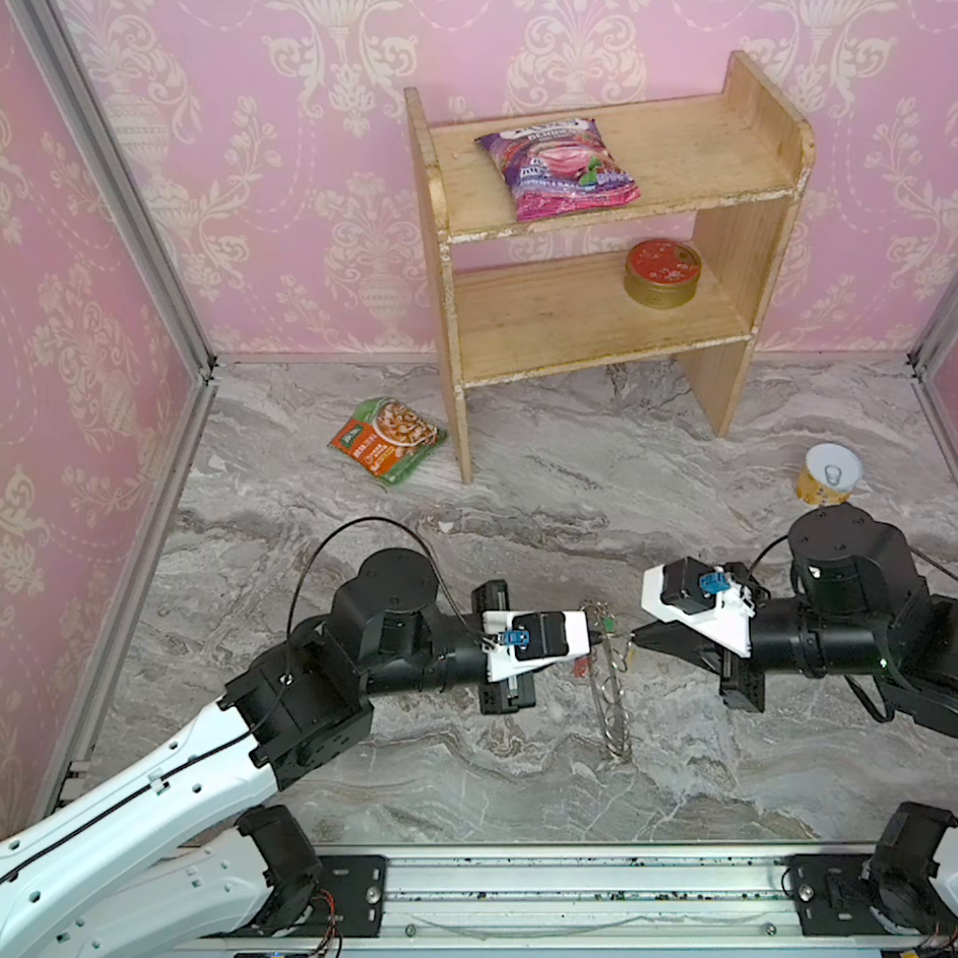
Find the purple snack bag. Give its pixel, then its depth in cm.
(552, 168), 77.0 cm
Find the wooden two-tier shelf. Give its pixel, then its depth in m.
(742, 160), 0.837 m
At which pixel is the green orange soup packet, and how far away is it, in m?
(387, 439), 1.107 m
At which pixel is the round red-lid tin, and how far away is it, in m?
(658, 273), 0.989 m
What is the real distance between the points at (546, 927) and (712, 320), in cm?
71.3
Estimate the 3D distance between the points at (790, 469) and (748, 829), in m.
0.49
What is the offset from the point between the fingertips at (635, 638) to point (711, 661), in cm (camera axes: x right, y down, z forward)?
5.2, 0.4, -5.2
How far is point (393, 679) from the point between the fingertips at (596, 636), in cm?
17.9
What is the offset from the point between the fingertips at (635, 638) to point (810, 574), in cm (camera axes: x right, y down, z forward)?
9.6, -8.0, -13.7
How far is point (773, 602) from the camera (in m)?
0.57
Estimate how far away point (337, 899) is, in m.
0.74
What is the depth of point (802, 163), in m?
0.79
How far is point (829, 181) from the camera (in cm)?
102.9
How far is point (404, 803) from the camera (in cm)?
80.9
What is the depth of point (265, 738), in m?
0.49
